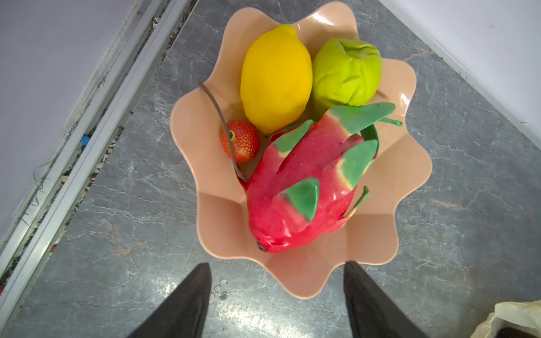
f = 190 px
<question>From the wrist camera view, is the peach scalloped dish @ (222, 222) on the gripper's left side?</question>
<answer>yes</answer>
<question>how to center the jaws on the smooth lemon @ (276, 79)? left or right, up or down, how much
Use centimeters.</question>
<answer>right: 0.4 centimeters / up: 7.8 centimeters</answer>
<question>The pebbled strawberry @ (241, 140) or the slick dragon fruit @ (304, 187): which one is nearer the fingertips?</question>
<answer>the slick dragon fruit</answer>
